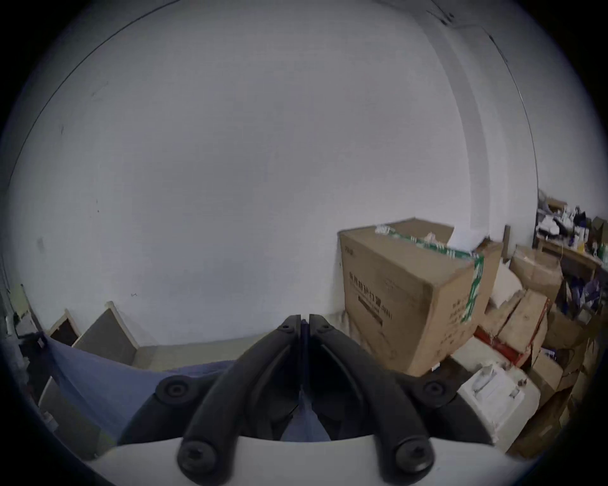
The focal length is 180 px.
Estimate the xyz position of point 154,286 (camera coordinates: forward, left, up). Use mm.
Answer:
(749, 825, -237)

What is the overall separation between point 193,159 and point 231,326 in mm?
898

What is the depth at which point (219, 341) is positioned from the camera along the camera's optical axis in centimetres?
89.6

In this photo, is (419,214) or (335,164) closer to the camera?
(335,164)

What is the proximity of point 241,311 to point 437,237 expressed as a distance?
1058mm

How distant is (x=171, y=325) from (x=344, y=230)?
3.792 feet

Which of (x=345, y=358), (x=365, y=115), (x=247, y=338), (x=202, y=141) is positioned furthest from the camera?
(x=247, y=338)

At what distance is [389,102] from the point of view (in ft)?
2.511

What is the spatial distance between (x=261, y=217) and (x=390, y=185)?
0.733 metres

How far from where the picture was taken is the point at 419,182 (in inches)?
37.72

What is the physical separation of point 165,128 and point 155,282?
80.2cm

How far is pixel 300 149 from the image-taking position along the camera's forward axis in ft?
2.517

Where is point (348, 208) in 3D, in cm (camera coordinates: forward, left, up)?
(90.1, -23.0, 18.0)

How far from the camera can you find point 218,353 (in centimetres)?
80.1

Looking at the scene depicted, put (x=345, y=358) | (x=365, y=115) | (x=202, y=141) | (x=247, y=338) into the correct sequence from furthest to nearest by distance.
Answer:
1. (x=247, y=338)
2. (x=365, y=115)
3. (x=202, y=141)
4. (x=345, y=358)

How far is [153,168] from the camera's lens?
618 mm

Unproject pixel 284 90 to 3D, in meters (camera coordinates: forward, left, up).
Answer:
(0.662, 0.094, 0.742)

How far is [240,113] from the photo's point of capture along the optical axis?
657 millimetres

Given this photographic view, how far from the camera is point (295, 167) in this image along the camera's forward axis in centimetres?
78.7

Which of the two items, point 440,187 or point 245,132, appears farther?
point 440,187

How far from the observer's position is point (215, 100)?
0.608 m

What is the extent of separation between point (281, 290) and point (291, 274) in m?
0.108
